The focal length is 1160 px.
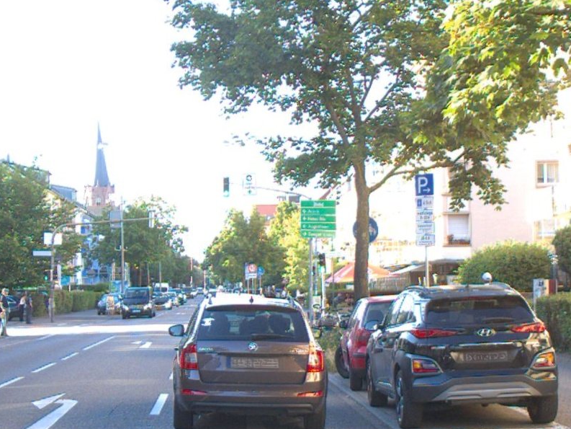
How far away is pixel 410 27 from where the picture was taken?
24227 millimetres

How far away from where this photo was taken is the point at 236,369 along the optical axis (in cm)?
1196

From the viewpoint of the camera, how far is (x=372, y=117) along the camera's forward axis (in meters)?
24.8

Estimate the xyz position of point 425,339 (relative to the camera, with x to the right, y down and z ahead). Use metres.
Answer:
(1.57, 1.34, 13.02)

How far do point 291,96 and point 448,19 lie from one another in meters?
18.4

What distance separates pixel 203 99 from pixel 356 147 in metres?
4.73

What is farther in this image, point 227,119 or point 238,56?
point 227,119

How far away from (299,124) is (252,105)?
309cm

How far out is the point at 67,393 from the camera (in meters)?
17.2

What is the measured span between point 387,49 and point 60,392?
9.24m

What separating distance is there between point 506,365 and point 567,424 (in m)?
0.96

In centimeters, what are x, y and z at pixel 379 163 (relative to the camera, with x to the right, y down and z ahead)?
(177, -91, 2203)

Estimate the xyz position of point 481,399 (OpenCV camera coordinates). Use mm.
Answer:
(2208, 1983, 13102)

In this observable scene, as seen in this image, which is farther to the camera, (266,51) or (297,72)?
(266,51)

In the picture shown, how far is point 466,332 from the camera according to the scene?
12999 mm

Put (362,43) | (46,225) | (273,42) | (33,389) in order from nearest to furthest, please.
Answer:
(33,389)
(273,42)
(362,43)
(46,225)

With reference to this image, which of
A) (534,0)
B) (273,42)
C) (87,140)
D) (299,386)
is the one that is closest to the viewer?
(534,0)

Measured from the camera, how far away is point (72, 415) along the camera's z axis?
1411cm

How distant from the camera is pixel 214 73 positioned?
916 inches

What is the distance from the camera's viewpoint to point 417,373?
42.7 feet

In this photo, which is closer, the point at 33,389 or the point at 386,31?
the point at 33,389

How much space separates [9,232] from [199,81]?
166ft

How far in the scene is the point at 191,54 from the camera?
80.7 ft
